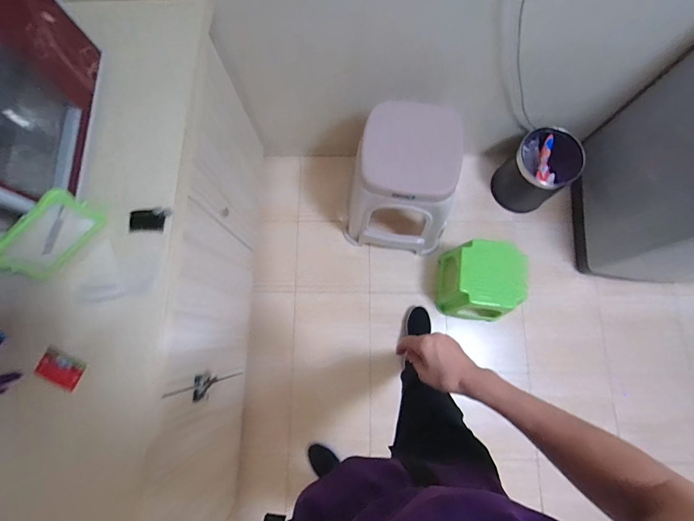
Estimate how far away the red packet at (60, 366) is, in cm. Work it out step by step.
Opposite edges: (40, 358), (80, 379)
Real size ≈ 8.0 cm
Size in pixels = √((80 − 40)² + (379 − 358)²) = 45 px
Focal length ≈ 350 px
Depth = focal length × real size / size in pixels = 350 × 8.0 / 45 = 62.2 cm
